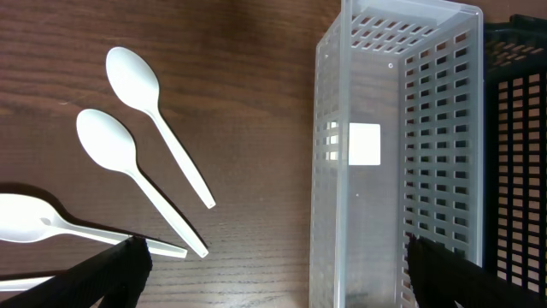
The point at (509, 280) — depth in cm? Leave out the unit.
30.0
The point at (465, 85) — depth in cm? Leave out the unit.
23.9
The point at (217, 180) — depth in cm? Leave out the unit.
26.8
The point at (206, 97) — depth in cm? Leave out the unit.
26.6
